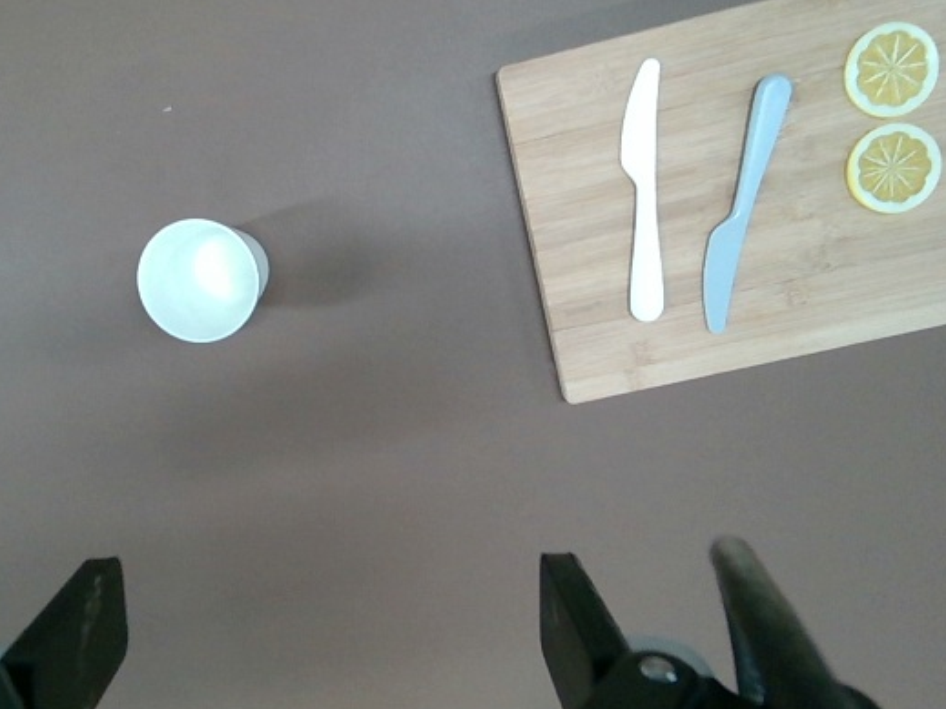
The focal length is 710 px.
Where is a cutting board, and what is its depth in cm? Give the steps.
Pixel: (688, 234)
Edge pixels: (724, 11), (797, 354)
Size in the image = √((797 − 724)² + (354 − 11)²) = 351 px
Physical size ≈ 23.5 cm
Distance from the camera = focal length × physical size ÷ size in the image = 710 × 23.5 ÷ 351 = 47.5 cm
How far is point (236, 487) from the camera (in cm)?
53.5
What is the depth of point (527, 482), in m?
0.521
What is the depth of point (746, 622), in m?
0.110
